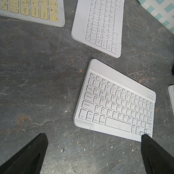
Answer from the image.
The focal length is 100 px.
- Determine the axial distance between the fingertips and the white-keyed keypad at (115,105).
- 14.0 centimetres.
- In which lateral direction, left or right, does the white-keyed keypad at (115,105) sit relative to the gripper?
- Right.
